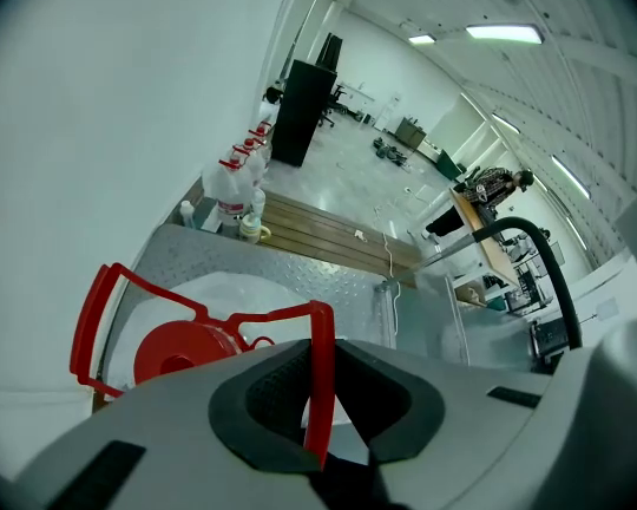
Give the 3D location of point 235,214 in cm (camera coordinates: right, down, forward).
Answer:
(-56.3, -27.7, 112.2)

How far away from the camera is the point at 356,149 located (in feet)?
10.092

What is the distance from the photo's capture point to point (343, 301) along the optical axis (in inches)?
29.24

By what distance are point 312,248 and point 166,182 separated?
95.5 centimetres

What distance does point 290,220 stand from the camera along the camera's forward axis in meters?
1.360

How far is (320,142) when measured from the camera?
2.626 m

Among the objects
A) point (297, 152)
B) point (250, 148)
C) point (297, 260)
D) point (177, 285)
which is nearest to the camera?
point (177, 285)

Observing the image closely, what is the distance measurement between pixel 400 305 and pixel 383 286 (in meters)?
0.344

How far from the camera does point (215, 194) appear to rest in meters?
0.962

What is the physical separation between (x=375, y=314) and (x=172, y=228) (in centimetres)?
96.2

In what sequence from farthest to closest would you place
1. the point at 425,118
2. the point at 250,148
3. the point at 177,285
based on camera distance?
the point at 425,118 > the point at 250,148 > the point at 177,285

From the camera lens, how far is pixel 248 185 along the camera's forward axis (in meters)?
1.046

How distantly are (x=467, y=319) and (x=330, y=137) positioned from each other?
346.0 centimetres

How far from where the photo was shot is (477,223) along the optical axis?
56.39 inches

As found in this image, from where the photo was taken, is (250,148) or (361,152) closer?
(250,148)

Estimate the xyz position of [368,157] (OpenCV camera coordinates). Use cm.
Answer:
(95.6, -186.0, 306.8)

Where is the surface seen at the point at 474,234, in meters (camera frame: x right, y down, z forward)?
(0.531, -0.070, 0.487)

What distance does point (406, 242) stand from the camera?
202.1 centimetres

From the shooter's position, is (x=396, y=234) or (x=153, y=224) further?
(x=396, y=234)

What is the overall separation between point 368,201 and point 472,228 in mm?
1238

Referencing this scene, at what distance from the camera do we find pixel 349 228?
159.2 centimetres

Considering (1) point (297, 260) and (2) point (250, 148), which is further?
(2) point (250, 148)

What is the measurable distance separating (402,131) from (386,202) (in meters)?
4.291
